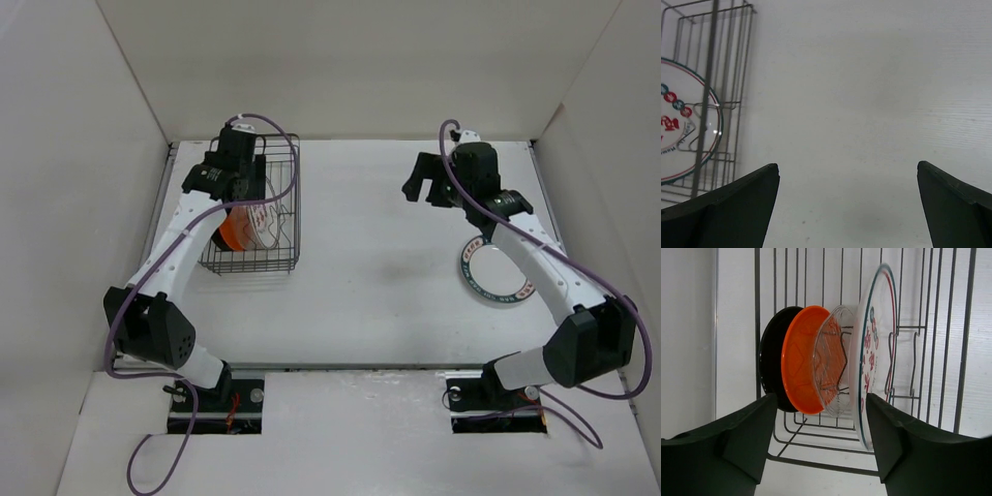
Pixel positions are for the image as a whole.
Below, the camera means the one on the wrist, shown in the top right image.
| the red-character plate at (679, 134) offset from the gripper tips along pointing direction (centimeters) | 21 |
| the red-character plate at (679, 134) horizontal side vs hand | left |
